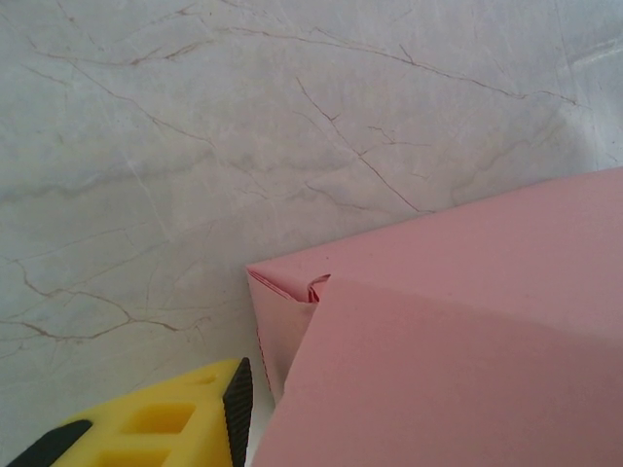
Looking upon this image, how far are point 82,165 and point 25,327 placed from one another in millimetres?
39

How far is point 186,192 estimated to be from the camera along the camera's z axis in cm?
10.0

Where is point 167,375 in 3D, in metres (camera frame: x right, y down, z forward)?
(-0.036, 0.037, 0.099)

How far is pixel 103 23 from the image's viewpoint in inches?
3.52

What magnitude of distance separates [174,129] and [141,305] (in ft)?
0.149

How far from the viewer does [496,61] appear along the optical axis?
150mm

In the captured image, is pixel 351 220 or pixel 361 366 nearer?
pixel 361 366

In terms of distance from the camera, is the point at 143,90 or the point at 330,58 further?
the point at 330,58

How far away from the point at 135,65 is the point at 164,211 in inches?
1.43

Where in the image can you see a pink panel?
(458, 360)

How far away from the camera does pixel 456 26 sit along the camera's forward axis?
13.9cm

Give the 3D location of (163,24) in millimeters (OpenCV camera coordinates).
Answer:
(-36, -53, 95)

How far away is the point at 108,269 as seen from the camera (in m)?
0.092

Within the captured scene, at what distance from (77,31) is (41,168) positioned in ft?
0.108

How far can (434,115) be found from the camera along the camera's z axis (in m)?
0.136

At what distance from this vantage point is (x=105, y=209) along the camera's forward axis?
0.091 m

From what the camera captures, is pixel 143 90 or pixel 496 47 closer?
pixel 143 90

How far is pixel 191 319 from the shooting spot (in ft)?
0.333
